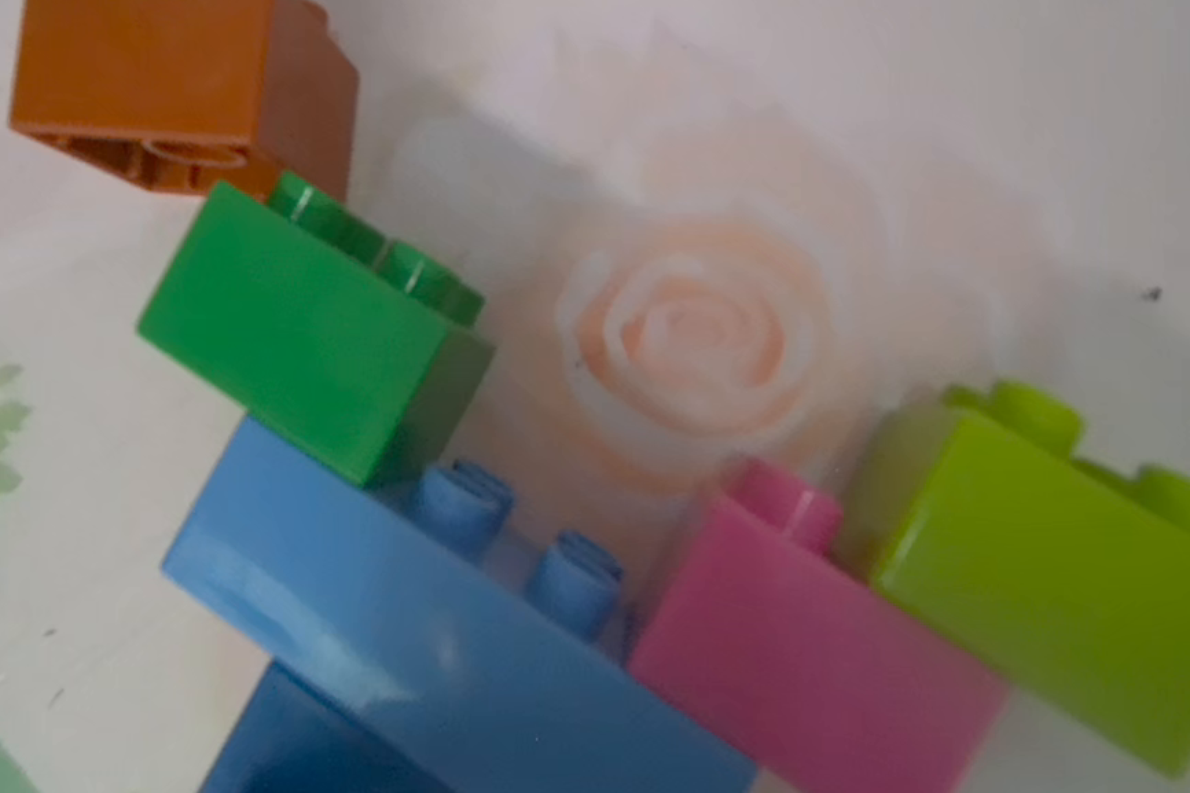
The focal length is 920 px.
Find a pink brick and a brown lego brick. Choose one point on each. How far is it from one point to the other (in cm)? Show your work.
Pink brick: pixel (778, 650), depth ≈ 9.7 cm
Brown lego brick: pixel (183, 72), depth ≈ 11.2 cm
Offset across the image ≈ 9.1 cm
Depth offset = 11.2 − 9.7 = 1.5 cm
Total distance = √(offset across the image² + depth offset²) = √(9.1² + 1.5²) = 9.2 cm
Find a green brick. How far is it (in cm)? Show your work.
Location: (1053, 560)
Edges: (994, 666), (1110, 471)
Size in pixels = √((1110 − 994)² + (666 − 471)²) = 227 px
Real size ≈ 2.2 cm
Depth = focal length × real size ÷ size in pixels = 920 × 2.2 ÷ 227 = 8.9 cm
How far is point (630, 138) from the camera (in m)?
0.133
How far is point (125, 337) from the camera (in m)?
0.142
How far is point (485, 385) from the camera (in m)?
0.133
